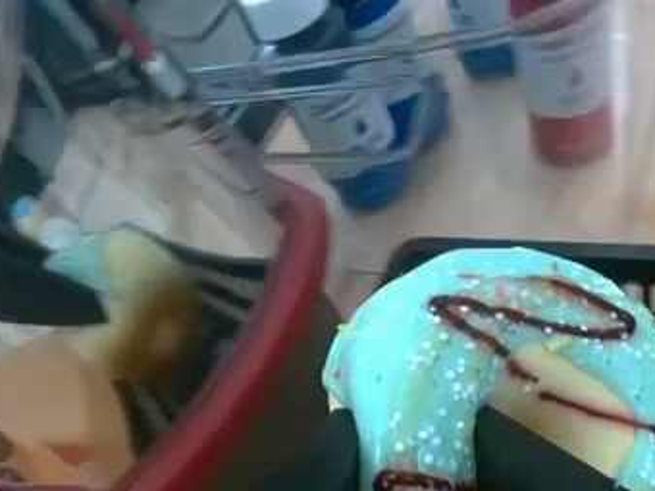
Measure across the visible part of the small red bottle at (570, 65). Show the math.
Real size ≈ 3.1 cm
Endpoints: (519, 67), (611, 65)
Size in the image = √((611 - 519)² + (67 - 65)²) = 92 px
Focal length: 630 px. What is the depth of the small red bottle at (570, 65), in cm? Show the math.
Distance = focal length · real size / size in the image = 630 · 3.1 / 92 = 21.2 cm
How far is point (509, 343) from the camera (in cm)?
10.2
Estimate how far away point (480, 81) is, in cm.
30.2
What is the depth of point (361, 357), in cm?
10.0
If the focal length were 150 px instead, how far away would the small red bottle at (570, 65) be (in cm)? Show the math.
Distance = focal length · real size / size in the image = 150 · 3.1 / 92 = 5.1 cm
